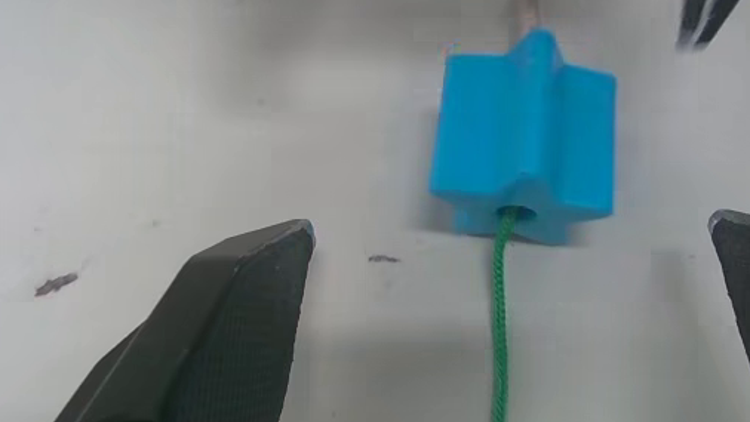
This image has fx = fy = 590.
Query: Hey, how wide's the blue block? Roughly is fine. Tell me briefly.
Result: About 29 mm, judging by the image.
